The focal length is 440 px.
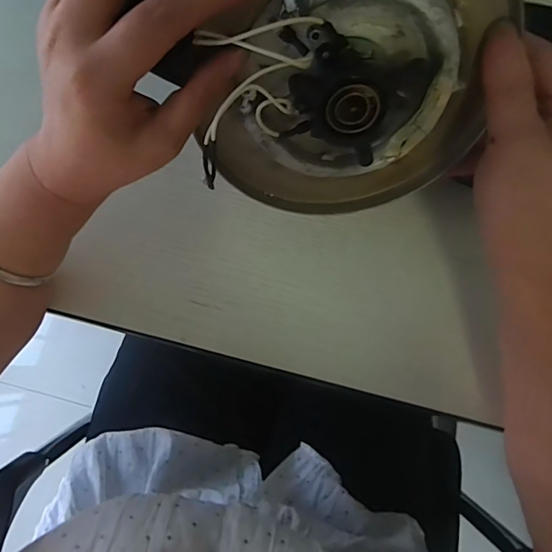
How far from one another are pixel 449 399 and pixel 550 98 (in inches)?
7.24

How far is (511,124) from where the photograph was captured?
0.655 ft

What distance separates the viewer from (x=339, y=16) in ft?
0.623

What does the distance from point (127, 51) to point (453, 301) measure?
0.813 ft

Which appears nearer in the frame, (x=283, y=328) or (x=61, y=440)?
(x=283, y=328)

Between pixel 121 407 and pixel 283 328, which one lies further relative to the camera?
pixel 121 407

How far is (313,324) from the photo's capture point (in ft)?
1.033

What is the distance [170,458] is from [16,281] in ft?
0.925

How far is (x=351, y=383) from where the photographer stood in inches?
12.22

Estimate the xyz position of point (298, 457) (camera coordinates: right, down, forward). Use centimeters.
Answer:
(2.0, 19.0, 50.3)

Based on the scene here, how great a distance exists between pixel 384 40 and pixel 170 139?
110 mm

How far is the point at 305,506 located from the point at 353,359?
237 mm

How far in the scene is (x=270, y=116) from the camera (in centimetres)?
22.0

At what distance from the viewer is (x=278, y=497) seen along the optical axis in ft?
1.535

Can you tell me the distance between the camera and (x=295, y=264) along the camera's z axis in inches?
12.45

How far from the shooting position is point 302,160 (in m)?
0.237

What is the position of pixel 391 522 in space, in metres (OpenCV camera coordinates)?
(0.108, 0.234, 0.470)

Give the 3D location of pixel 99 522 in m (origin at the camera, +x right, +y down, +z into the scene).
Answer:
(-0.100, 0.134, 0.255)

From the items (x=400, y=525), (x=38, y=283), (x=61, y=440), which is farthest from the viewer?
(x=61, y=440)

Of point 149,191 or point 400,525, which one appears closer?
point 149,191

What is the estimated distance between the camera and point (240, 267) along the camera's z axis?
31.2cm

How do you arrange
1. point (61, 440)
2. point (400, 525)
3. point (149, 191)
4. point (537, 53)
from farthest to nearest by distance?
point (61, 440) → point (400, 525) → point (149, 191) → point (537, 53)

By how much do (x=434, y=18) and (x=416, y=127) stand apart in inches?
2.14
